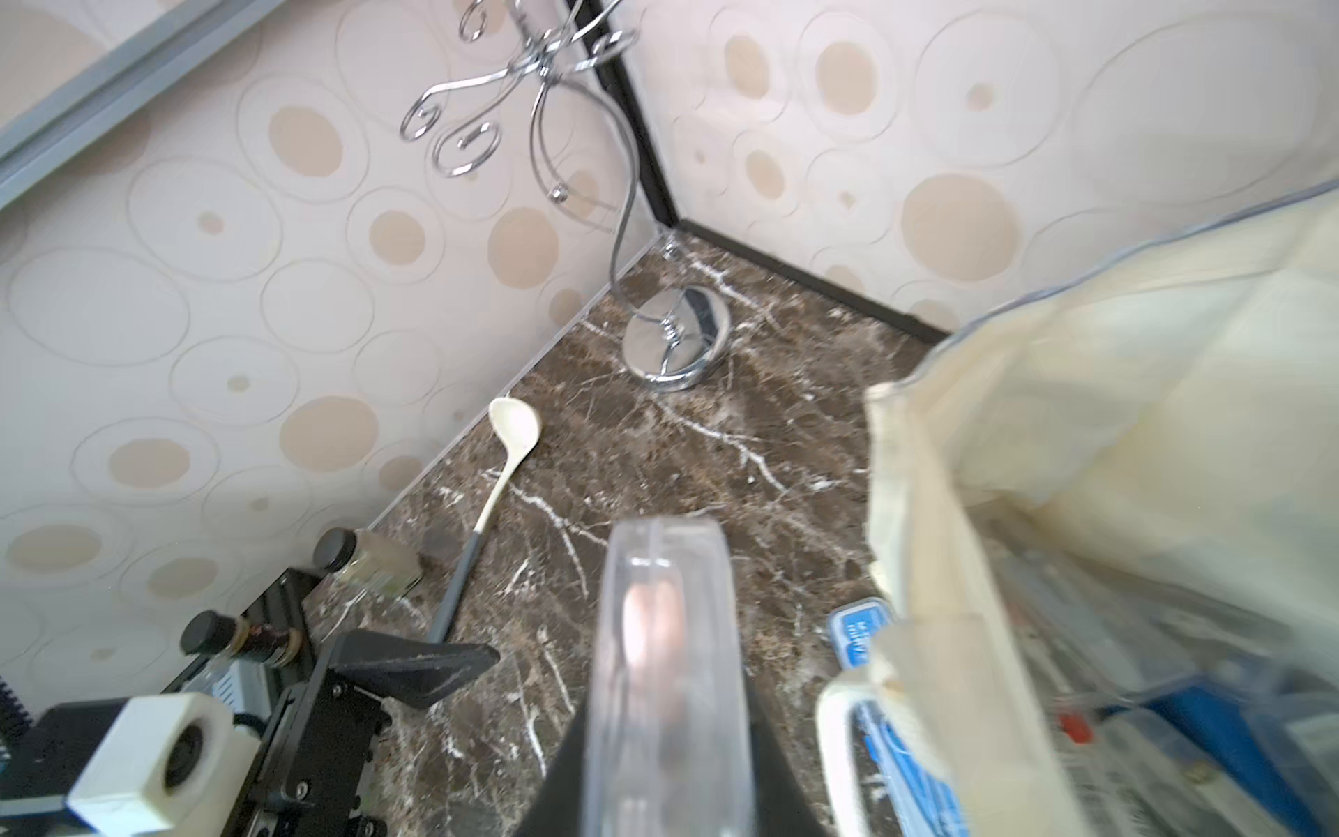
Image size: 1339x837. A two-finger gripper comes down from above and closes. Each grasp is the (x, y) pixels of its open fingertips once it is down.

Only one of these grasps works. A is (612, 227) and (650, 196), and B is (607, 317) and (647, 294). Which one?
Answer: A

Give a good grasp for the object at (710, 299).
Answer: [[612, 223], [656, 197]]

